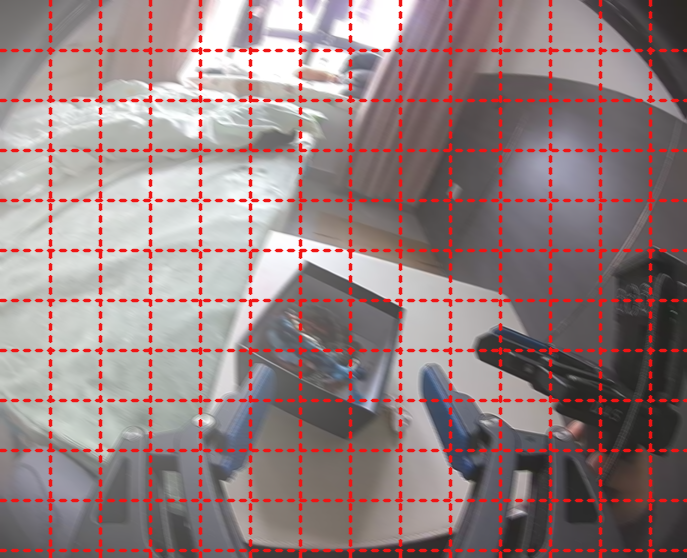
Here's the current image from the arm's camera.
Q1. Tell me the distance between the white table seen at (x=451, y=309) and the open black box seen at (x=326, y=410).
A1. Approximately 26.2 cm.

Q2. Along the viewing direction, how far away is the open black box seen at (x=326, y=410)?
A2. Approximately 17.0 cm.

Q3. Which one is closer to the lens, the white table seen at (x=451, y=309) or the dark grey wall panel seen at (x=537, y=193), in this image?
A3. The white table.

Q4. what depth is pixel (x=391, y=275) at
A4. Approximately 37.4 cm.

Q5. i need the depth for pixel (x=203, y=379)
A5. Approximately 19.1 cm.

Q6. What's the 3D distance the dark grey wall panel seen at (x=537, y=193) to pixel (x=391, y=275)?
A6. Approximately 80.3 cm.

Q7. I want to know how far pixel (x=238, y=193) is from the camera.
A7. Approximately 42.8 cm.

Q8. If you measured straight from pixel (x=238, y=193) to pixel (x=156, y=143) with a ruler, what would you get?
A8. Approximately 31.2 cm.

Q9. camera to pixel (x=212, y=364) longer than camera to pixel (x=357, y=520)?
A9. Yep.

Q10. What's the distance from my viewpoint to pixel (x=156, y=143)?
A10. Approximately 42.5 cm.

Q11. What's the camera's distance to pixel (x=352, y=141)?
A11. Approximately 140.2 cm.

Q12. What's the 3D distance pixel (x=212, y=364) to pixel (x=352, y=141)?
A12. Approximately 157.2 cm.

